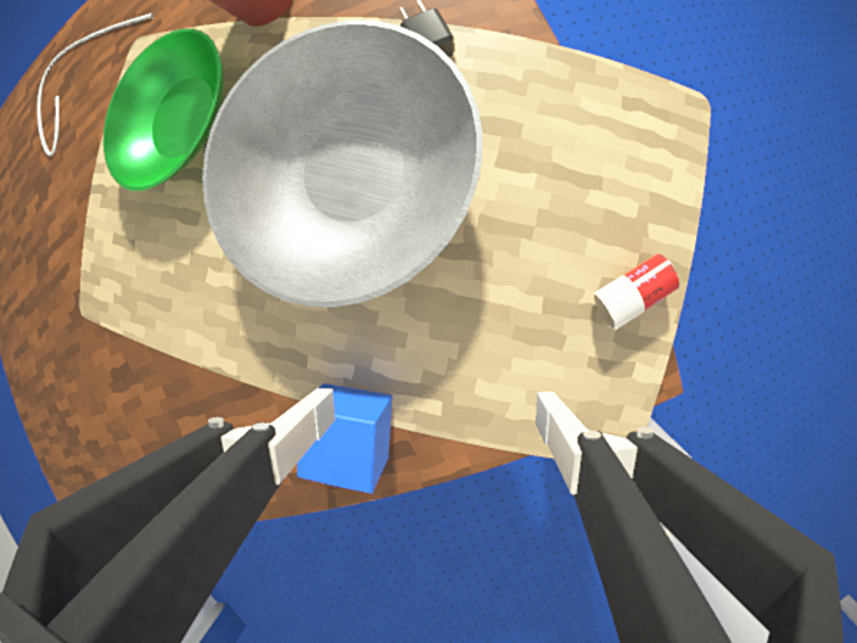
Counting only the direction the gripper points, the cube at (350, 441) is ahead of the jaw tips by 2.7 in.
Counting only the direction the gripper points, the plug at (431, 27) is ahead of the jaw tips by 3.3 in.
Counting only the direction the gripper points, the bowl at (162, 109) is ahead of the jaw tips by 4.5 in.
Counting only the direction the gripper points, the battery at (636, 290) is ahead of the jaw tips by 3.3 in.
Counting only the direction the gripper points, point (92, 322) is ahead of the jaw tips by 5.0 in.
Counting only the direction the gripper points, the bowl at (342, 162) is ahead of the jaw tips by 4.3 in.
